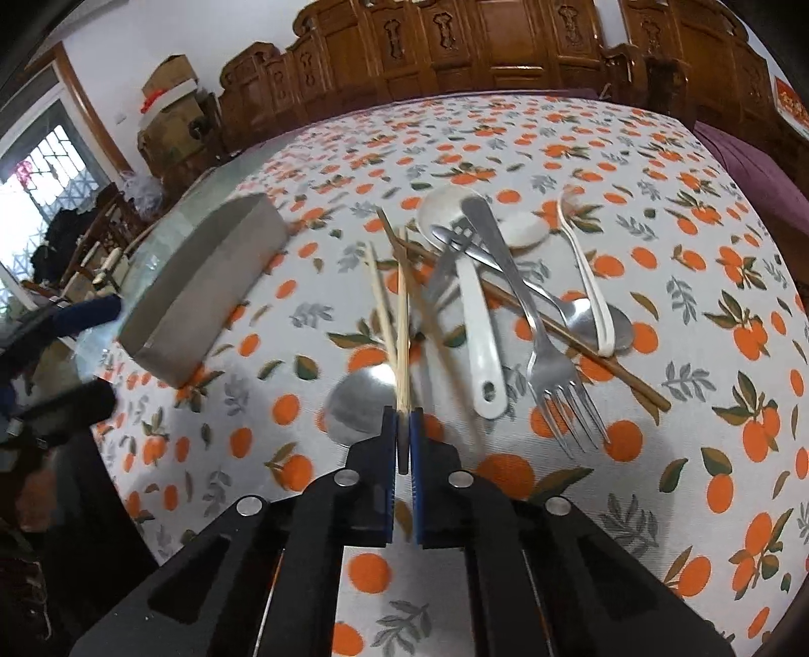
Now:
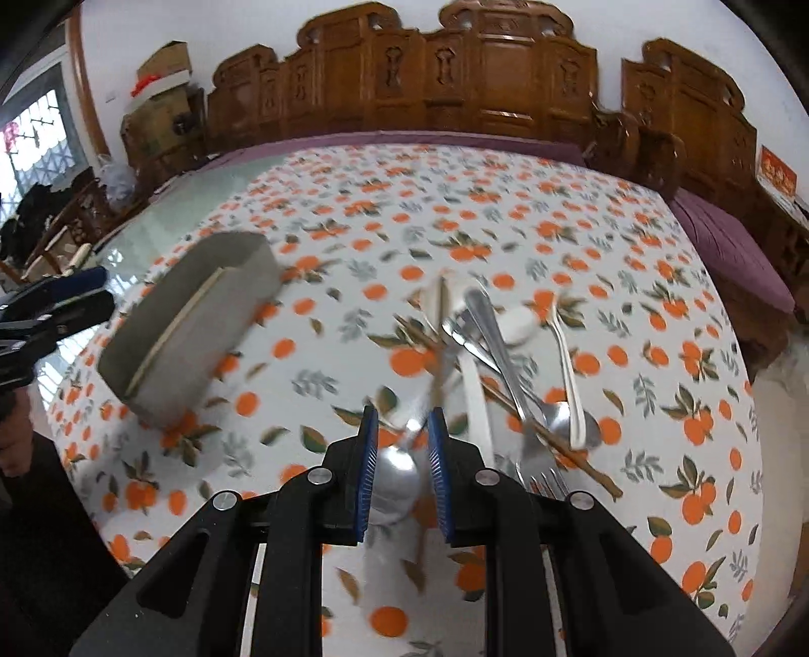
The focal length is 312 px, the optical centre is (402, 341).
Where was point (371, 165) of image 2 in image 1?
[378, 125]
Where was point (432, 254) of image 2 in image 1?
[433, 184]
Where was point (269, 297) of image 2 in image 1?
[277, 249]
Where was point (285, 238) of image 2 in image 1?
[295, 198]
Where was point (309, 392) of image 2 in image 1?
[306, 324]
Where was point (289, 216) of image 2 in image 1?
[299, 181]
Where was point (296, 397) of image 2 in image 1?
[293, 330]
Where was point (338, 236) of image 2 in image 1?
[342, 187]
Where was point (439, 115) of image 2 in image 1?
[449, 78]
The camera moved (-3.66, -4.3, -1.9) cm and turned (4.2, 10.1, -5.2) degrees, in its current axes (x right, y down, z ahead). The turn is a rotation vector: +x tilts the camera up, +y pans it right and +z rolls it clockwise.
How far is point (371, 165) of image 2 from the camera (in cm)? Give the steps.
Same point in image 1: (378, 125)
Lens distortion: too large to triangulate
Depth ≈ 50.8 cm
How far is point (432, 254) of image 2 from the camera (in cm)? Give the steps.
Same point in image 1: (433, 184)
Lens distortion: too large to triangulate
Depth ≈ 30.9 cm
